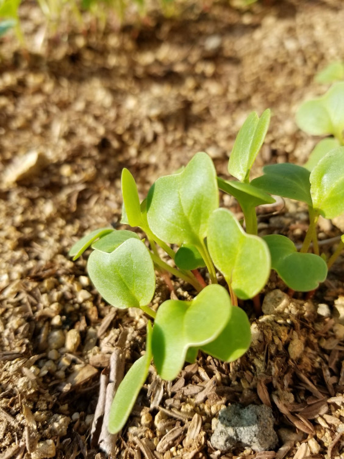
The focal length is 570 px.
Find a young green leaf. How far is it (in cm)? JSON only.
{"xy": [130, 388], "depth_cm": 11.2}
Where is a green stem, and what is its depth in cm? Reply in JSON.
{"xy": [176, 272], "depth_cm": 13.9}
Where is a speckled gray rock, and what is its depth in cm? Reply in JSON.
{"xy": [245, 428], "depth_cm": 12.2}
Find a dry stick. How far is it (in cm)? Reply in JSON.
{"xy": [109, 396], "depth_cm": 13.3}
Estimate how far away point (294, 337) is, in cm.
13.5
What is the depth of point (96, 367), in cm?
14.0
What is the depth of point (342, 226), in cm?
16.0
